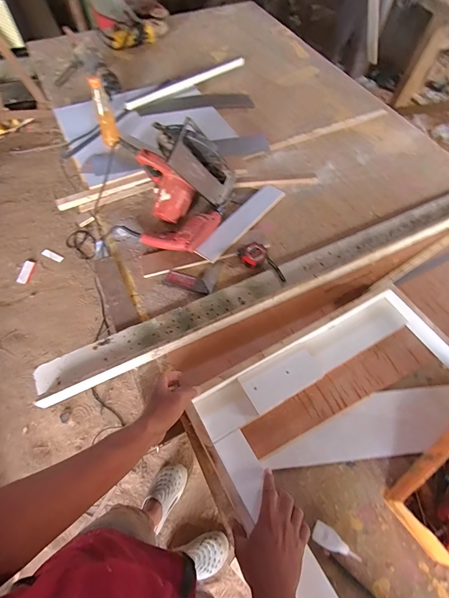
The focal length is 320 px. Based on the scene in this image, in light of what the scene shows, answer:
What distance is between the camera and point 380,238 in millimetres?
886

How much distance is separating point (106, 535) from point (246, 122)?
1.296m

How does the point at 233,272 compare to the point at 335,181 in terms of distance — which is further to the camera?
the point at 335,181

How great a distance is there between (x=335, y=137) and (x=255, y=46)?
73.9cm

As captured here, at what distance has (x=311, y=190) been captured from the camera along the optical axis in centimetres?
102.6

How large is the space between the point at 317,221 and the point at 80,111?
932 millimetres

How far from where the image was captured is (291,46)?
1.510 m

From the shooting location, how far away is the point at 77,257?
6.130 feet

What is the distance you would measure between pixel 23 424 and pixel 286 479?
52.41 inches

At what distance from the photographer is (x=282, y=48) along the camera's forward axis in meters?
1.517

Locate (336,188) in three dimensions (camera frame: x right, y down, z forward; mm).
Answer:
(364, -360, 1032)

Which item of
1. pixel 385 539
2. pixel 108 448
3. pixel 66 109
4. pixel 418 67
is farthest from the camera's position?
pixel 418 67

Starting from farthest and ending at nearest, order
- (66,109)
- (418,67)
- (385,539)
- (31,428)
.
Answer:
1. (418,67)
2. (31,428)
3. (66,109)
4. (385,539)

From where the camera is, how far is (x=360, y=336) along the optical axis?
0.749 meters

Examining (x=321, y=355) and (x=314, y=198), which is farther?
(x=314, y=198)

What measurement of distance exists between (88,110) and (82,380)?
3.250 feet

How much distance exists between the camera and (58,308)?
1724 mm

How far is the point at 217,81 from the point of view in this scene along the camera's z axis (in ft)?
4.312

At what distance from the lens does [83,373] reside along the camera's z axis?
0.683 m

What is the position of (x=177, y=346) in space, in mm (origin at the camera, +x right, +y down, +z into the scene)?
(-107, 108, 715)

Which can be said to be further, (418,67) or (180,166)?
(418,67)

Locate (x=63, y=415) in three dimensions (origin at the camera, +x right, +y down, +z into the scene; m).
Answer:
(-0.738, 0.537, 1.440)

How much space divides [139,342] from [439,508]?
0.664 meters
